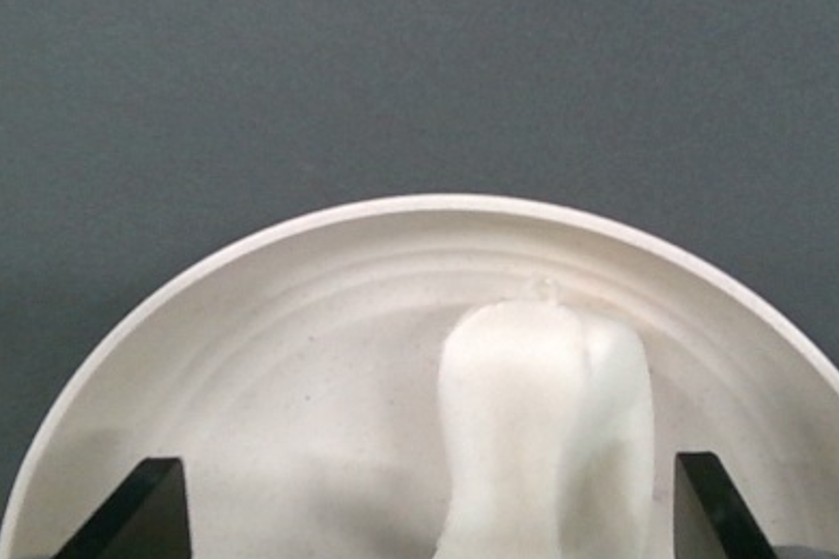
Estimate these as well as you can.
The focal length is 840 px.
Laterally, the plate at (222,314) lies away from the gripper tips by 4.7 cm to the left.
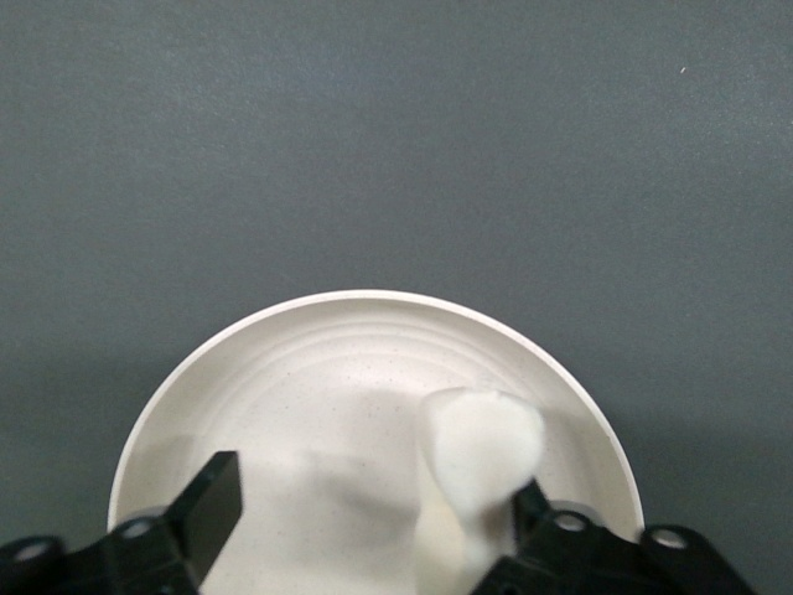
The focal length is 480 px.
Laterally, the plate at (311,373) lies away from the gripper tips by 2.5 cm to the left.
